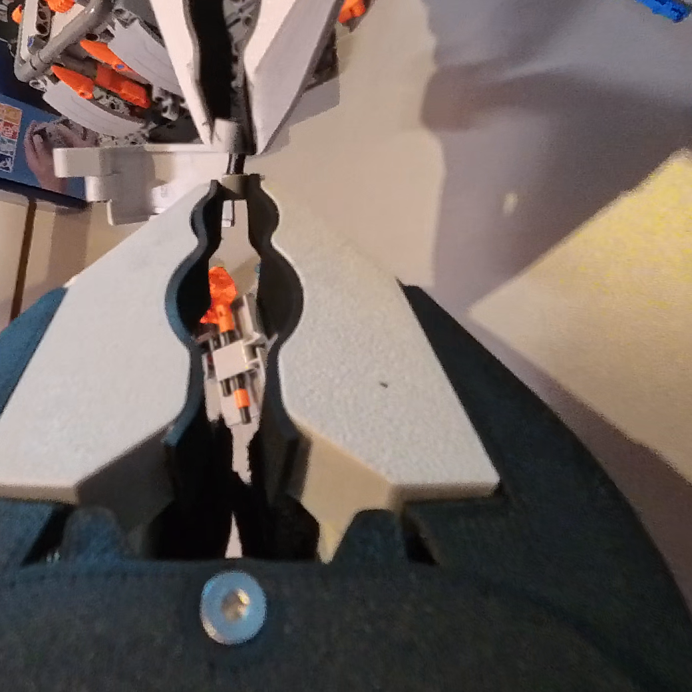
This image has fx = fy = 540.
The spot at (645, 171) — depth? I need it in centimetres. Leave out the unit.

19.1

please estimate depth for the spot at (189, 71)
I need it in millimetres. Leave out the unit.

115

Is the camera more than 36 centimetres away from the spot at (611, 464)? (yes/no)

no

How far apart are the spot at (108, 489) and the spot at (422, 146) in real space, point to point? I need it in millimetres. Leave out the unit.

207

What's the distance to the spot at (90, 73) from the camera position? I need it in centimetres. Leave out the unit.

23.1

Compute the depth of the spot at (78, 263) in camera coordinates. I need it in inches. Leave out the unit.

15.3

